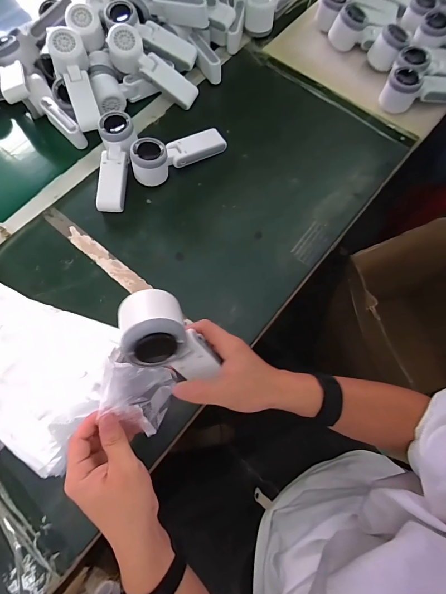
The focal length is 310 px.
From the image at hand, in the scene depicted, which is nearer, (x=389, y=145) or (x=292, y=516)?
(x=292, y=516)

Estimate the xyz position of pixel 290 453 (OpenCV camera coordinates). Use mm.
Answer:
(129, 301, 596)

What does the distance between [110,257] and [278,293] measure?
10.58 inches

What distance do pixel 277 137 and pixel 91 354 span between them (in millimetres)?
497

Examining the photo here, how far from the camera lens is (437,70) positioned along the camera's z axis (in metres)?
0.572

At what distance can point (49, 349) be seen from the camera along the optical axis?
0.393 meters

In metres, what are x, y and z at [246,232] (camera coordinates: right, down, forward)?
(0.039, -0.106, 0.510)

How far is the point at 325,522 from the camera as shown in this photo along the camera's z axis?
16.99 inches

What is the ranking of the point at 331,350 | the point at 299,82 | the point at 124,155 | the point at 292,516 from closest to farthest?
1. the point at 292,516
2. the point at 124,155
3. the point at 299,82
4. the point at 331,350

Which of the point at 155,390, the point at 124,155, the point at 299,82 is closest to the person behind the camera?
the point at 155,390

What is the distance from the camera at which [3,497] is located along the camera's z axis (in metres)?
0.382

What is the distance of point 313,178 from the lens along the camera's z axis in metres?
0.525

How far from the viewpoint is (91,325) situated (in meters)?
0.412

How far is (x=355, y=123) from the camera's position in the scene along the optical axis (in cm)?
56.5

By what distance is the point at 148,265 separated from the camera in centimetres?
48.7

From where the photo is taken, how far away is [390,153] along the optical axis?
544 millimetres

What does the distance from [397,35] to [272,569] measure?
2.998ft

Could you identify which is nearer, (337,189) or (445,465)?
(445,465)

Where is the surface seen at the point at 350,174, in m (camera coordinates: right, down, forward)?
(0.214, -0.207, 0.523)

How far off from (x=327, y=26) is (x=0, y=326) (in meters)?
0.802

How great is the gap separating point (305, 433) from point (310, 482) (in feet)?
0.348

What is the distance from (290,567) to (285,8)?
39.60 inches

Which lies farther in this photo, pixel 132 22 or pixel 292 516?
pixel 132 22
